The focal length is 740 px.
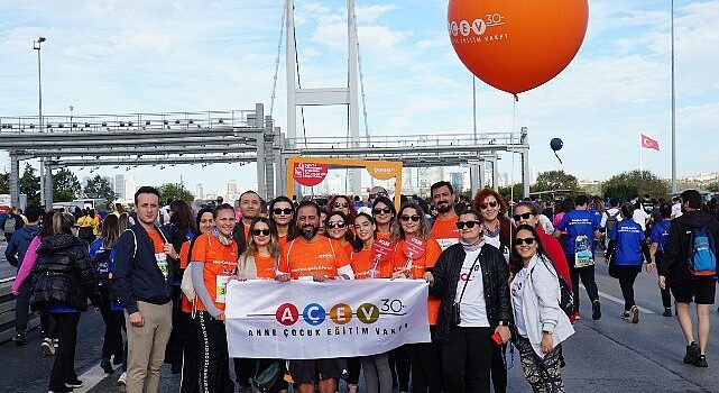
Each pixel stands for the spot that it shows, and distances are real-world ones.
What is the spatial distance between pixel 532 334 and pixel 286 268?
189 centimetres

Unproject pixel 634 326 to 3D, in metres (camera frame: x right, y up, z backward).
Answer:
(3.67, -1.73, -9.88)

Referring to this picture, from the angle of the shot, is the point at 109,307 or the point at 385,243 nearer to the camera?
the point at 385,243

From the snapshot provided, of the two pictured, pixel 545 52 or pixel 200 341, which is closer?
pixel 200 341

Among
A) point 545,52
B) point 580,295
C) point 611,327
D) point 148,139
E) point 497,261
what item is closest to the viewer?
point 497,261

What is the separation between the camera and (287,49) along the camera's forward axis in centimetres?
4478

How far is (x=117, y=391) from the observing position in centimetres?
688

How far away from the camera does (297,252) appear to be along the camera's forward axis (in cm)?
568

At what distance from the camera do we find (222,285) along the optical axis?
18.8 feet

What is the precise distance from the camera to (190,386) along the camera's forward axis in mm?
6164

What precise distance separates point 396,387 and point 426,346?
142 centimetres

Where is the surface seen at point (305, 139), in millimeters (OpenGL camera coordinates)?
(-2936, 3089, -40344)

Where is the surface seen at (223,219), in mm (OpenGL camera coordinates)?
(-1063, -180, -5793)

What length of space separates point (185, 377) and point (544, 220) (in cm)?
589

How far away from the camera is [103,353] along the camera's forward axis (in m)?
7.79

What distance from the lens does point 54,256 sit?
273 inches

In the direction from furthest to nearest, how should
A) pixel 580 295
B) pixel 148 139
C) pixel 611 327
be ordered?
pixel 148 139
pixel 580 295
pixel 611 327

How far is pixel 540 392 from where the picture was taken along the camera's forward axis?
5.14 metres

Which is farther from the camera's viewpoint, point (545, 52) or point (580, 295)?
point (580, 295)

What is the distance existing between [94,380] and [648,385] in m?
5.31

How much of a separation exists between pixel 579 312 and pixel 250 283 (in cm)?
705

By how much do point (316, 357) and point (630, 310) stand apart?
629 cm

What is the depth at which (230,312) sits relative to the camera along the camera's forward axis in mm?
5676
